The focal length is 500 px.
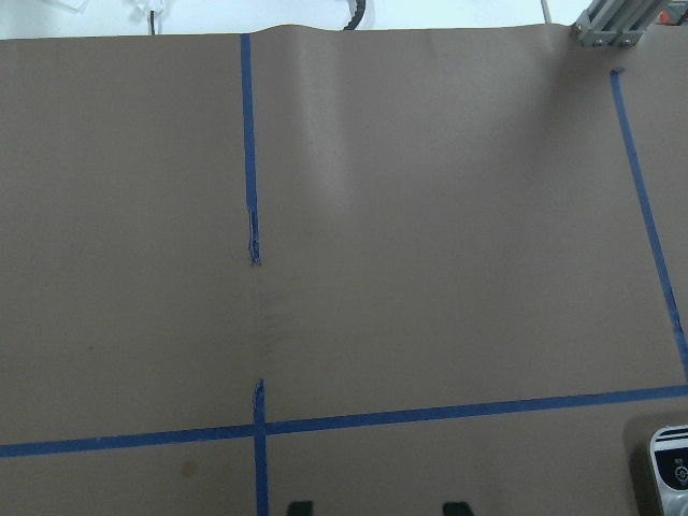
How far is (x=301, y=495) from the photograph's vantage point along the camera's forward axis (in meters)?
0.419

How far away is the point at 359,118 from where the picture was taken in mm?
517

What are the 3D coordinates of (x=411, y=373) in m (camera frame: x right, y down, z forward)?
(0.060, 0.102, 0.452)

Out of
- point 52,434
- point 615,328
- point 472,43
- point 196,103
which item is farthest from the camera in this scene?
point 472,43

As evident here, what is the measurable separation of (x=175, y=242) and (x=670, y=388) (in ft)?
1.580

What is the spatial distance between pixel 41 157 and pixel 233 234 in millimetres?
202

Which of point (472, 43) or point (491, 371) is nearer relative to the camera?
point (491, 371)

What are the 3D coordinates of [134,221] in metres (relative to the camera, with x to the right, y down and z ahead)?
(-0.198, -0.037, 0.471)

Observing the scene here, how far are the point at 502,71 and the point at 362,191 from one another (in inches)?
8.33

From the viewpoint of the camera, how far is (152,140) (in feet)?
1.622

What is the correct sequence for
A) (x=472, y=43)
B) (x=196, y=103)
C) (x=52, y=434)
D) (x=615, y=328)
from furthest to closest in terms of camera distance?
(x=472, y=43) > (x=196, y=103) > (x=615, y=328) > (x=52, y=434)

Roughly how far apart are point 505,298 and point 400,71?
26.3cm

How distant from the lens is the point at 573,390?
0.458 metres

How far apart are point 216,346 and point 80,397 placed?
12.1cm

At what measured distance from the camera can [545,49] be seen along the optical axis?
553 millimetres

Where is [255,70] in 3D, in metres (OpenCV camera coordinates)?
(-0.093, -0.199, 0.523)

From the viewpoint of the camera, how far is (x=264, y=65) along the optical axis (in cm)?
52.5

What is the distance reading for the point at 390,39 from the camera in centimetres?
54.4

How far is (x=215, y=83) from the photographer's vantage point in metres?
0.516

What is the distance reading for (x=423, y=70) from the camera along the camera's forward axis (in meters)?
0.537

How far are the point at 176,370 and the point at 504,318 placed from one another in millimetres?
303

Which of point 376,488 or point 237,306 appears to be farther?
point 237,306

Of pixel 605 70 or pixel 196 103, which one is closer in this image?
pixel 196 103
